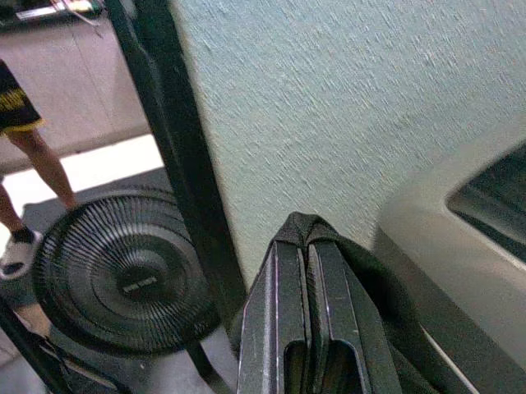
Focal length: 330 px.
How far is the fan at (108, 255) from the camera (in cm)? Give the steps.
True size ~ 28.9 cm
Edge pixels: (88, 201), (146, 353)
Size in the image = sqrt((146 - 88)**2 + (353 - 201)**2) = 163 px
Distance = focal length * true size / size in the image = 330 * 28.9 / 163 = 58.5 cm
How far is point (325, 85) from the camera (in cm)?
26.1
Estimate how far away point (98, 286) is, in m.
0.587
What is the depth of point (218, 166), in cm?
26.0
